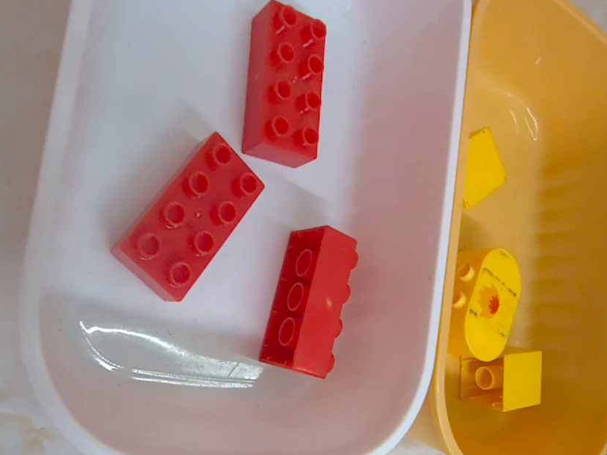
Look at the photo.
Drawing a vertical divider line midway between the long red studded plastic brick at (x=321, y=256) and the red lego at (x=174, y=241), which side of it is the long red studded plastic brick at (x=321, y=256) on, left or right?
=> Right
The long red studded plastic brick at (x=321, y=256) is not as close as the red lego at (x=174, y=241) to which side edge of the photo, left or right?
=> Left
